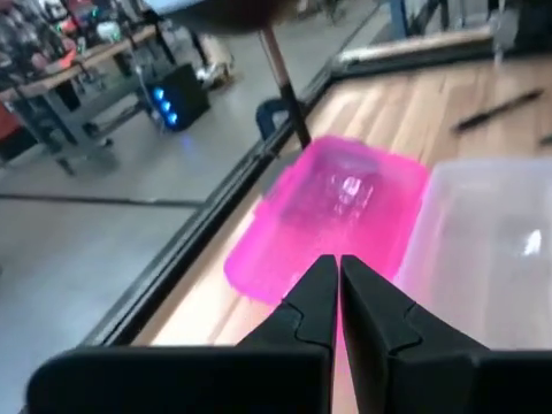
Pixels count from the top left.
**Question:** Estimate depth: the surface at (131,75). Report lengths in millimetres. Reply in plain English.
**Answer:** Relative to the camera, the surface at (131,75) sits at a depth of 4028 mm.

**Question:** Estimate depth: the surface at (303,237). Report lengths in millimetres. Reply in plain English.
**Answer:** Relative to the camera, the surface at (303,237) sits at a depth of 366 mm.

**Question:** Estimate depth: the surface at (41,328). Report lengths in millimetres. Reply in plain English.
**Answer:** Relative to the camera, the surface at (41,328) sits at a depth of 2045 mm.

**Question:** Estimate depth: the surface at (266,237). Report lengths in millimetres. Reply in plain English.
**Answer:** Relative to the camera, the surface at (266,237) sits at a depth of 350 mm.

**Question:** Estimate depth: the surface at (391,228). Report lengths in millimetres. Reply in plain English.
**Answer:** Relative to the camera, the surface at (391,228) sits at a depth of 373 mm.

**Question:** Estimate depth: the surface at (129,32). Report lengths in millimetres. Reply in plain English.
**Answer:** Relative to the camera, the surface at (129,32) sits at a depth of 3723 mm.

